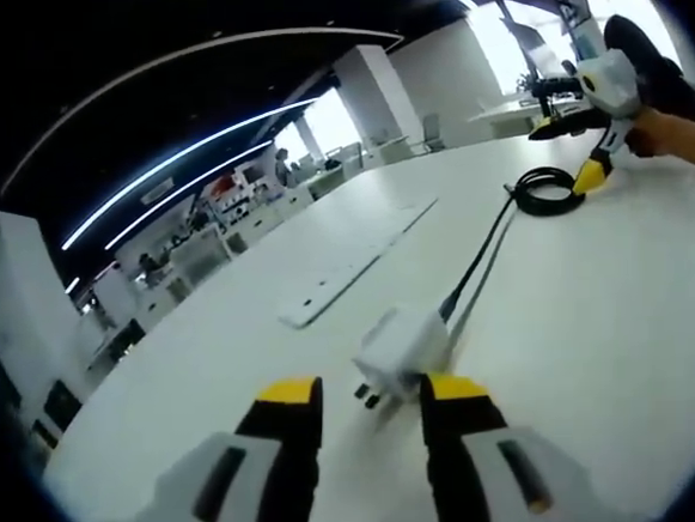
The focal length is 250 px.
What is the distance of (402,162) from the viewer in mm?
874

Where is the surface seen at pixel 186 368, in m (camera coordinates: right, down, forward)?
(-0.235, 0.152, 0.286)

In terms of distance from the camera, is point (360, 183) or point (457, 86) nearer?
point (360, 183)

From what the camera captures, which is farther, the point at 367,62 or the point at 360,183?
the point at 367,62

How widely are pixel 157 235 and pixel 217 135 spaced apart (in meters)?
2.703

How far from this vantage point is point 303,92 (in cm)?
455.2

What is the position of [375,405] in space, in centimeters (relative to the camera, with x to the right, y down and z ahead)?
(1.5, 8.7, 13.5)

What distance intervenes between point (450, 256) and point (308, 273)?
8.04 inches

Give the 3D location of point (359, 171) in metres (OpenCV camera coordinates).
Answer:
(0.118, -0.943, 2.563)

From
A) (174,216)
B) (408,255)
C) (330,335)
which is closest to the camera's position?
(330,335)

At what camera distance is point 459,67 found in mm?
3183

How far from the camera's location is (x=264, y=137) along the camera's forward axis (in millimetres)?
6010

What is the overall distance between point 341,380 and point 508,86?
4836 millimetres

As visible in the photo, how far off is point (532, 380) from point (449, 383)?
0.057 meters

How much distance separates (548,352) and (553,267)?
3.12 inches

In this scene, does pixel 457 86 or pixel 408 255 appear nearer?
pixel 408 255

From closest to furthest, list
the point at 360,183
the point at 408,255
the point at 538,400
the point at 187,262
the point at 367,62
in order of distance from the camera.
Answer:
the point at 538,400 < the point at 408,255 < the point at 360,183 < the point at 187,262 < the point at 367,62

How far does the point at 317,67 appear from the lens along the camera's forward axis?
371.0 cm

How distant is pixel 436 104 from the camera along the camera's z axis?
12.893ft

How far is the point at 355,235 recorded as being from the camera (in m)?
0.404

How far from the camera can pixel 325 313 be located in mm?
253

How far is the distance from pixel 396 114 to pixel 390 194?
3.927 m

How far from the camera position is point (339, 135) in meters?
5.217
